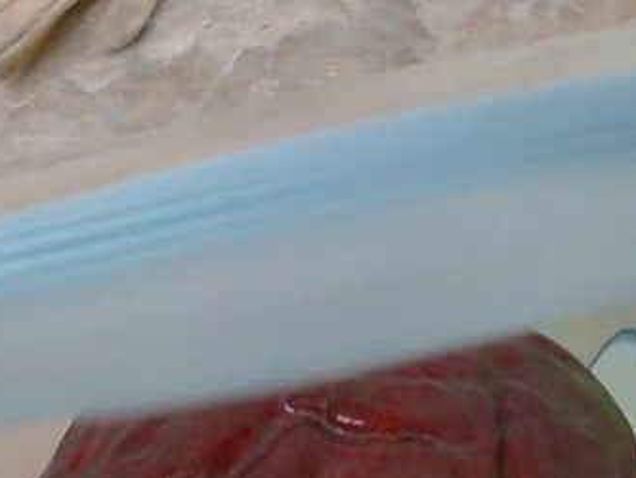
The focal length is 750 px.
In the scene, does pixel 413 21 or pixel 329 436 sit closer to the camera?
pixel 329 436

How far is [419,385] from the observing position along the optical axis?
81mm

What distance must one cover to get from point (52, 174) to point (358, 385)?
1.193ft

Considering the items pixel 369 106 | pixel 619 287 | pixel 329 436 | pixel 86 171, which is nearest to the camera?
pixel 329 436

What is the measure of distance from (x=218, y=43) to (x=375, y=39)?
91 mm

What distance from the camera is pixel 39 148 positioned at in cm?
42.7

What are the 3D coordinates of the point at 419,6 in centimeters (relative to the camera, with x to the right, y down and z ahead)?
(5.0, -11.4, 37.4)

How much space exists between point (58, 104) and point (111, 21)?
58mm

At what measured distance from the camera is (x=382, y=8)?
383 mm

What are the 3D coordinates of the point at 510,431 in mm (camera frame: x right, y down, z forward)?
(20, 20, 77)

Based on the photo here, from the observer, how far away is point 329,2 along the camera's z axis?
0.397 metres

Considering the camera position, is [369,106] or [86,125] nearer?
[369,106]

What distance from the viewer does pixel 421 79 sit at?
348mm

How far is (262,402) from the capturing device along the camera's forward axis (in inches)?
3.15

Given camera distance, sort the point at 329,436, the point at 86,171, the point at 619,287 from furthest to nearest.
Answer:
the point at 86,171 → the point at 619,287 → the point at 329,436

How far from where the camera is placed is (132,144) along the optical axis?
15.84 inches

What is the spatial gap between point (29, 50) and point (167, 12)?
0.091 m

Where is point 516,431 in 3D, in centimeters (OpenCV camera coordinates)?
(2.1, 2.0, 7.7)

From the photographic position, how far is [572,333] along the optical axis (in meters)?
0.277

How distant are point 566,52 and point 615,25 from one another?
2.9cm

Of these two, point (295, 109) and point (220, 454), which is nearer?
point (220, 454)

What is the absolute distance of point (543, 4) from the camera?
0.349 meters
